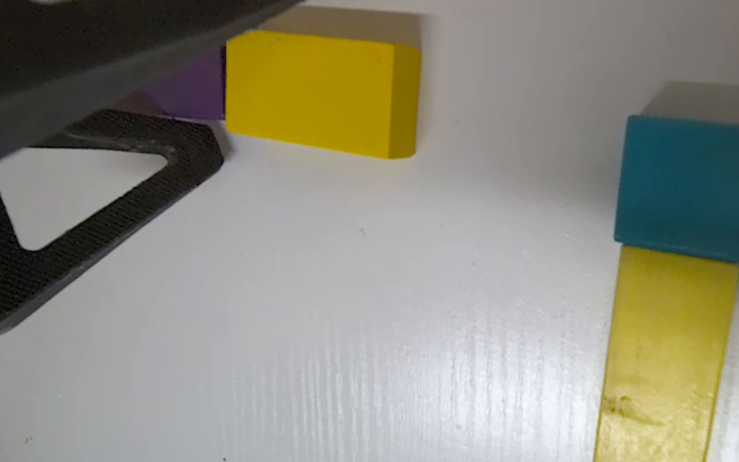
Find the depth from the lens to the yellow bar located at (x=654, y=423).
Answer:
144 mm.
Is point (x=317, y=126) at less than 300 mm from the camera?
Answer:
Yes.
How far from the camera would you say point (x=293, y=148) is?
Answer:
206 mm.
